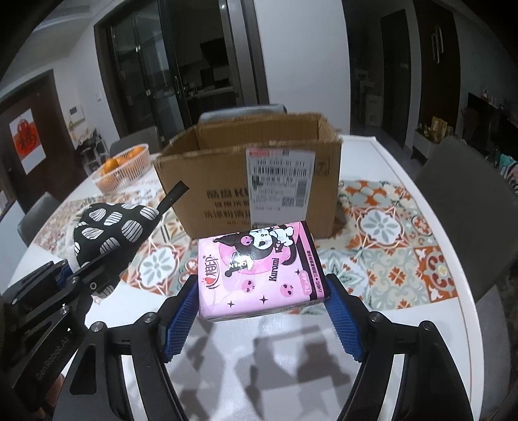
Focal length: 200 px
Between the cardboard box and the pink tissue pack, what's closest to the camera?
1) the cardboard box
2) the pink tissue pack
2
The pink tissue pack — real length?
1) 25.8 centimeters
2) 10.4 centimeters
3) 16.4 centimeters
4) 6.6 centimeters
4
In the actual world, the cardboard box at (206, 157) is how far from the pink tissue pack at (263, 271)?
1) 11.0 centimeters
2) 5.2 centimeters
3) 16.0 centimeters
4) 7.5 centimeters
3
